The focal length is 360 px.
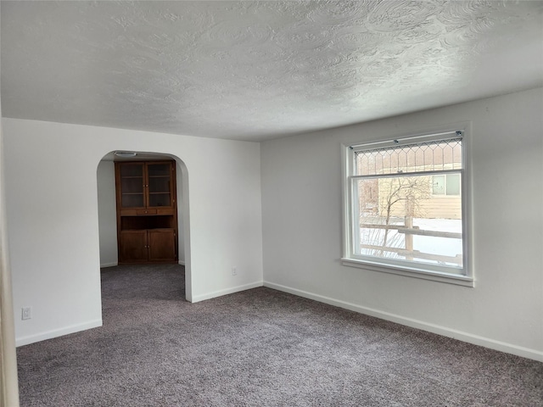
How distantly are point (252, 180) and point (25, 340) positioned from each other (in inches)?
131

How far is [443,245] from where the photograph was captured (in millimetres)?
3596

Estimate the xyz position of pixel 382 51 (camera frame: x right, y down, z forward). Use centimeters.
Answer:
(63, -86, 205)

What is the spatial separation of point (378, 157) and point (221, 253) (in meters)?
2.49

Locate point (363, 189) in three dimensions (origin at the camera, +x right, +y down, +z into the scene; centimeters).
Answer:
(110, -17, 430)

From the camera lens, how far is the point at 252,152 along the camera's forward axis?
5.43 metres

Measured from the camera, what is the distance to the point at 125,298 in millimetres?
5062

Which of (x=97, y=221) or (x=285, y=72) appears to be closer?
(x=285, y=72)

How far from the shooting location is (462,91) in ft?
9.53

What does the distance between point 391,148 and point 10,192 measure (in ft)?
12.8

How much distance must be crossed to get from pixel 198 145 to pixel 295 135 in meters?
1.31

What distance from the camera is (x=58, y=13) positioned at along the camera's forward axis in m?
1.54

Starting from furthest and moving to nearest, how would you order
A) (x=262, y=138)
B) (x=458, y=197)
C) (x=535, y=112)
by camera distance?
(x=262, y=138)
(x=458, y=197)
(x=535, y=112)

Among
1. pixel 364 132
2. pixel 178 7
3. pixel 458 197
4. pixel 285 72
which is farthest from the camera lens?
pixel 364 132

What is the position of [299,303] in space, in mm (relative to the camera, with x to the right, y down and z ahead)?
(353, 1286, 4629)

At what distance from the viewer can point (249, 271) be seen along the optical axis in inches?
214

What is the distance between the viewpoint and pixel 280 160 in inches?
204

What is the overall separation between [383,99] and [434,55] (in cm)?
97

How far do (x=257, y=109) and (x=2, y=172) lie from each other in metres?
2.45

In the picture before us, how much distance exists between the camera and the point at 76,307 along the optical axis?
386 cm

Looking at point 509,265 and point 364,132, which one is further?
point 364,132

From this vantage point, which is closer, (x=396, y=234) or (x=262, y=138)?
(x=396, y=234)

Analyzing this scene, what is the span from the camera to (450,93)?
297cm
